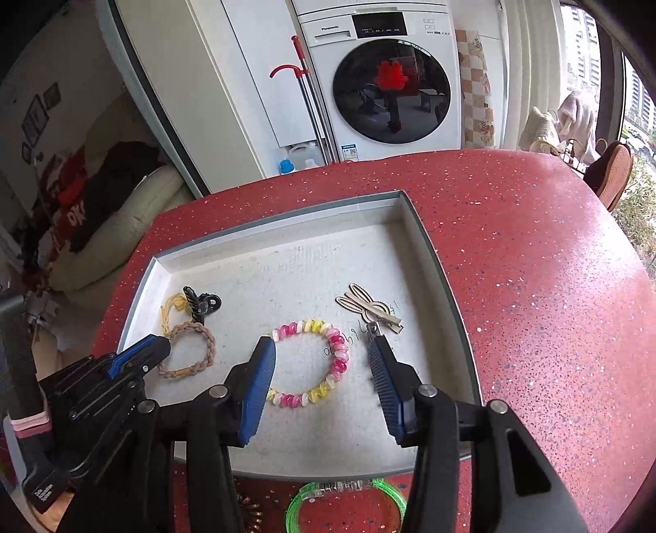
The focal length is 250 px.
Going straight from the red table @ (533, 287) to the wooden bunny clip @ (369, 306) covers 14.6cm.
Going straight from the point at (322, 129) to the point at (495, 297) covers 86.4cm.
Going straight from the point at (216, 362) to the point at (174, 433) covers 13.3cm.
